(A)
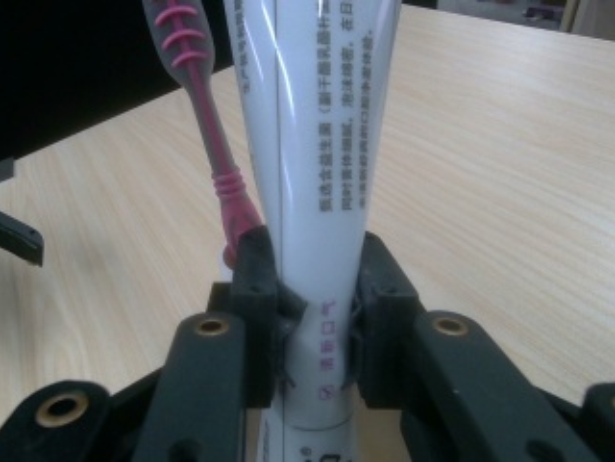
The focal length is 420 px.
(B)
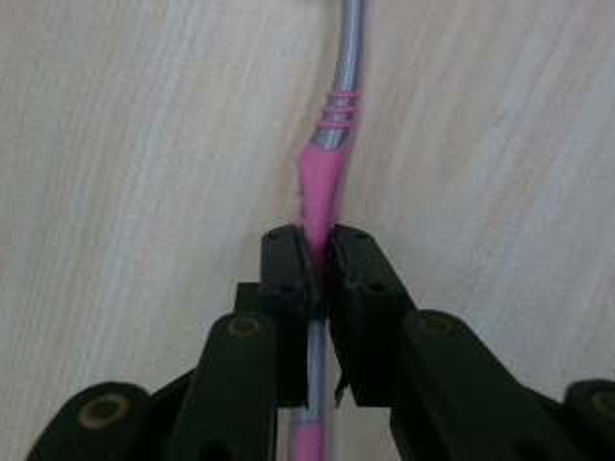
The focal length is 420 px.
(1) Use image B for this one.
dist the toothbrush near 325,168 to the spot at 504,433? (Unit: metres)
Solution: About 0.067 metres, straight-line.
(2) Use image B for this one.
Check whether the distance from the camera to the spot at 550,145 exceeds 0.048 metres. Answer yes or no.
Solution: yes
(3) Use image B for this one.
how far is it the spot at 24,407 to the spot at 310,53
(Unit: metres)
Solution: Close to 0.127 metres.
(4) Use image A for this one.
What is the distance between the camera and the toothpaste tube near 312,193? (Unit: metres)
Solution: Looks like 0.073 metres.
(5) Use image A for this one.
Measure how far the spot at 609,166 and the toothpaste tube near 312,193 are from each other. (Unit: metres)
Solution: Around 0.295 metres, point to point.
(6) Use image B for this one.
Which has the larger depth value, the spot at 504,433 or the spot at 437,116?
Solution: The spot at 437,116, I'd say.
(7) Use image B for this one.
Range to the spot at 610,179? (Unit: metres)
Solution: About 0.112 metres from the camera.
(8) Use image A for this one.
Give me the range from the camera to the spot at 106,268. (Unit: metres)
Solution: About 0.282 metres from the camera.
